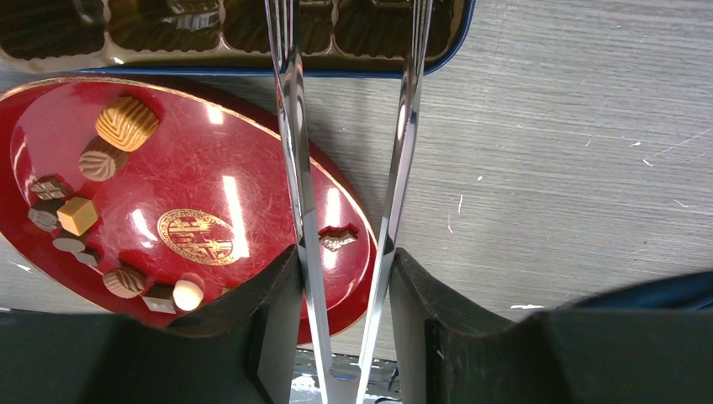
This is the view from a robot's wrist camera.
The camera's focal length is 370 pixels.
- Tell me the sideways distance I'd have to cover to line up with the red plate at (203, 172). Answer in m.
- Left: 0.099 meters
- Guess how far the red plate at (203, 172) is from the lens. Answer in m.
- 0.251 meters
